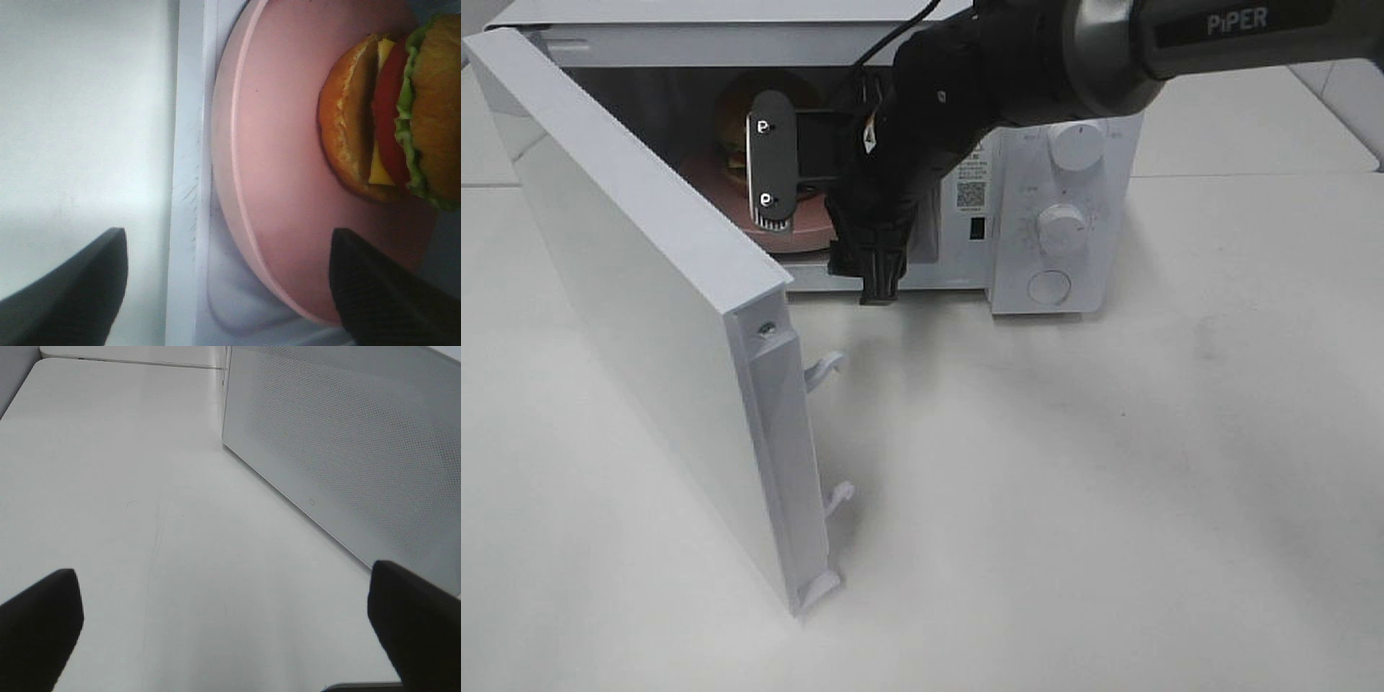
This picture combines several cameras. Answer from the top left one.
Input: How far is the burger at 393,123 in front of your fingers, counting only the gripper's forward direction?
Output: About 0.086 meters.
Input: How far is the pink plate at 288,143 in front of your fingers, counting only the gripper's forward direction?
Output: About 0.101 meters.
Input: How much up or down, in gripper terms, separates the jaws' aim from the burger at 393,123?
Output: Up 0.020 meters.
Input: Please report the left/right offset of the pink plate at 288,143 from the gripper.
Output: Right 0.037 meters.
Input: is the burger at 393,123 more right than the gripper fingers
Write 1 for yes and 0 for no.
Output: 1
